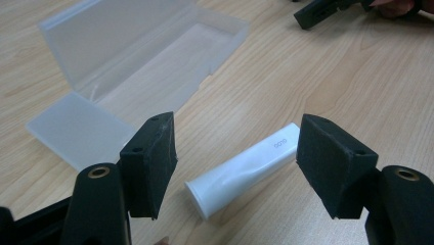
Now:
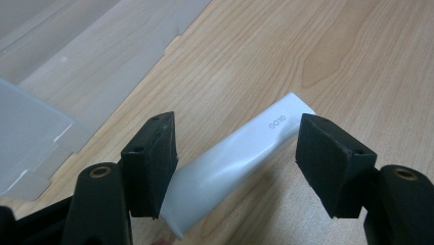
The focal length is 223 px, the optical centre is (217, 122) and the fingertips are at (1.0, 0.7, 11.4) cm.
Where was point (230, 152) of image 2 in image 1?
[241, 163]
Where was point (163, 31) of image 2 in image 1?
[199, 71]
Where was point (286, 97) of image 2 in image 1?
[288, 125]
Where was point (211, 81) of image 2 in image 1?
[233, 111]
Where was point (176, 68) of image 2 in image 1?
[207, 100]
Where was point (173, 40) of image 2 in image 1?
[205, 78]
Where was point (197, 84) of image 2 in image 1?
[222, 112]
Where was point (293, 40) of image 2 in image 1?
[299, 82]
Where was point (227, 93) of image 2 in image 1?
[245, 121]
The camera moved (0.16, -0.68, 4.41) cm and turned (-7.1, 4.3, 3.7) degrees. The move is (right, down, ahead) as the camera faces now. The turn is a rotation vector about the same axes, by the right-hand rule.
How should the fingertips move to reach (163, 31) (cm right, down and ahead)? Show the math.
Match in image 1: (199, 71)
Lens distortion: small
Corrected for the turn = (199, 71) rotated by (7.1, -4.3, -3.7) degrees = (177, 42)
Shift in x = 177 - 163 = 14 px
Pixels from centre = 177 - 217 = -40 px
Depth = (focal length · move right - pixels from centre · move ahead) / shift = (223 · 0.16 - (-40) · 4.41) / 14 = (35.68 - (-176.4)) / 14 = 212.08 / 14 = 15.1 cm
Right of the camera = (x - centre x) · depth / focal length = (163 - 217) · 15.1 / 223 = -3.7 cm
Down from the camera = (y - centre y) · depth / focal length = (31 - 122) · 15.1 / 223 = -6.2 cm
From the fingertips = (right, down, depth) - fingertips = (-3.7, -6.2, 15.1) - (1.0, 0.7, 11.4) = (-4.7, -6.9, 3.7) cm
Between the fingers? no
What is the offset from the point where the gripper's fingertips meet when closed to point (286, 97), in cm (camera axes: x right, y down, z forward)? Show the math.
Match in image 1: (288, 125)
Lens distortion: small
Corrected for the turn = (288, 125) rotated by (7.1, -4.3, -3.7) degrees = (270, 93)
Shift in x = 270 - 286 = -16 px
Pixels from centre = 270 - 217 = 53 px
Depth = (focal length · move right - pixels from centre · move ahead) / shift = (223 · 0.16 - 53 · 4.41) / (-16) = (35.68 - 233.73) / (-16) = -198.05 / (-16) = 12.4 cm
Right of the camera = (x - centre x) · depth / focal length = (286 - 217) · 12.4 / 223 = 3.8 cm
Down from the camera = (y - centre y) · depth / focal length = (97 - 122) · 12.4 / 223 = -1.4 cm
From the fingertips = (right, down, depth) - fingertips = (3.8, -1.4, 12.4) - (1.0, 0.7, 11.4) = (2.8, -2.1, 1.0) cm
Between the fingers? no
